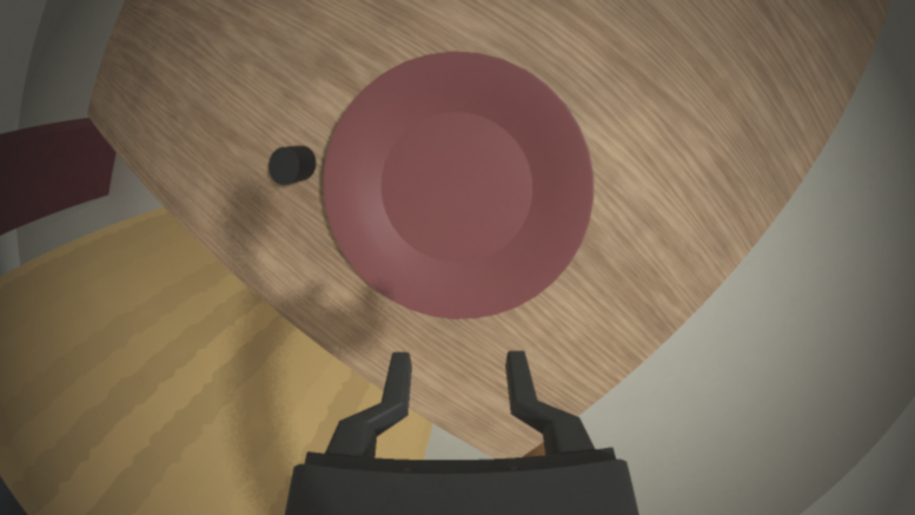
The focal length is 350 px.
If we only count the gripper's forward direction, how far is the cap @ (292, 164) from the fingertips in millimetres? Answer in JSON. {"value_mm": 178}
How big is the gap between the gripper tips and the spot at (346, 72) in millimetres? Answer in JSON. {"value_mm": 262}
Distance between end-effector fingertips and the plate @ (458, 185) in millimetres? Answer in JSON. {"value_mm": 177}
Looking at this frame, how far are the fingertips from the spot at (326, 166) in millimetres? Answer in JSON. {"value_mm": 213}
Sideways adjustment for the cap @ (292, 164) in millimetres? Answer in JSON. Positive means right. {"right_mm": -140}
